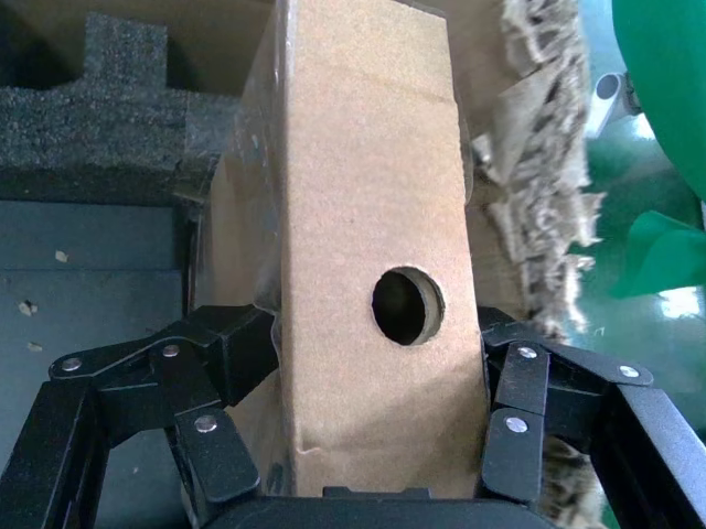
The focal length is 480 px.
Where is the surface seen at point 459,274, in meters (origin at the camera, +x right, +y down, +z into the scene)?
(0.027, 0.003, 0.124)

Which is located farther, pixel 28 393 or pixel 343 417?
pixel 28 393

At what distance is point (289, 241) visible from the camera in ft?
0.361

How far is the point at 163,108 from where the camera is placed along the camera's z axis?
22.6cm

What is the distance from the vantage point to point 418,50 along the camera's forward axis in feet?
0.432

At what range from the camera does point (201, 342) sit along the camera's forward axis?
11.2 centimetres

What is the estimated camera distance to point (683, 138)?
0.634 meters

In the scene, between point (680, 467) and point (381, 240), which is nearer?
point (680, 467)

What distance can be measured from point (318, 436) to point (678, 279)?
0.735m

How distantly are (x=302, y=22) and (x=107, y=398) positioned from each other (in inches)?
3.93

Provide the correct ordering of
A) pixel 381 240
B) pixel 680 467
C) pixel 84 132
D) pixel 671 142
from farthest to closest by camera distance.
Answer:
pixel 671 142
pixel 84 132
pixel 381 240
pixel 680 467

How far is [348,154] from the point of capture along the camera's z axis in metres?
0.119

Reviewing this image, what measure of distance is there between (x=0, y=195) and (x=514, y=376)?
0.893ft

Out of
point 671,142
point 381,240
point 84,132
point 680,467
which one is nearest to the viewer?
point 680,467

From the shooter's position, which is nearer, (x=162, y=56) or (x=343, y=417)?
(x=343, y=417)

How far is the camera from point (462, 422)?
0.117m

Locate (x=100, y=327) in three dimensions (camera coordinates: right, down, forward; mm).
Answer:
(-157, 40, 290)

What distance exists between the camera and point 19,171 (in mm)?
220

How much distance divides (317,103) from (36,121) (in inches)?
6.68

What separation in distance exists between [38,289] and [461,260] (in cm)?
26.6

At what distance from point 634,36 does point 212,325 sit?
77.6 cm

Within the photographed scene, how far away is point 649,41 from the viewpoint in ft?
2.165

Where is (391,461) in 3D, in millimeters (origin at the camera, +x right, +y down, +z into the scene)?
(8, 45, 109)
